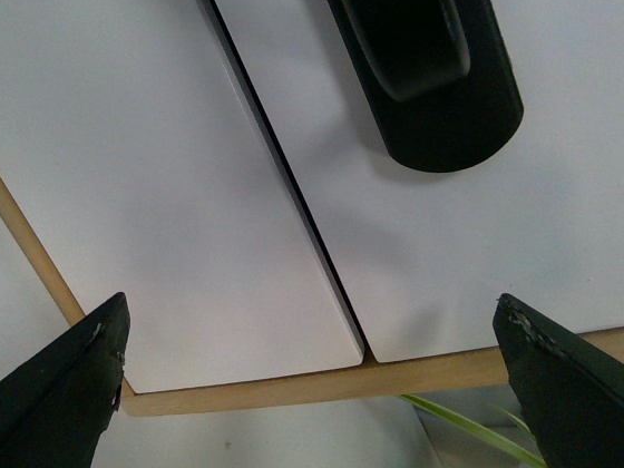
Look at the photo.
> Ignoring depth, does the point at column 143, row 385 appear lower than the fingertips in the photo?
yes
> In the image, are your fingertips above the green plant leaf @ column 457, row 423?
yes
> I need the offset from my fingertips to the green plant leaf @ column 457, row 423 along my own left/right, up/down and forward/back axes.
13.0 centimeters to the right, 22.8 centimeters down and 12.3 centimeters forward
